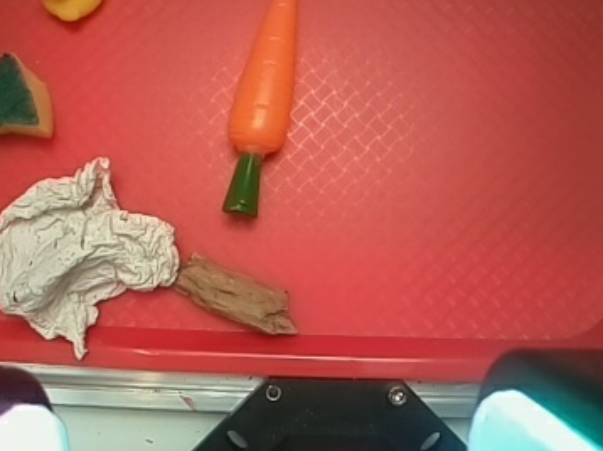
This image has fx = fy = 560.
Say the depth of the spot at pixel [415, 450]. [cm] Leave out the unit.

27.5

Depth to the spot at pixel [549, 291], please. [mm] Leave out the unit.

299

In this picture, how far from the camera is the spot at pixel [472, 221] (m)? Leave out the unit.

0.298

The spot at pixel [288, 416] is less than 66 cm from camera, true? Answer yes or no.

yes

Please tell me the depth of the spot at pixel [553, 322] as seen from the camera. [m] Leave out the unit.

0.299

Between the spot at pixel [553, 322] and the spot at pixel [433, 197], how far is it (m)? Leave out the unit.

0.090

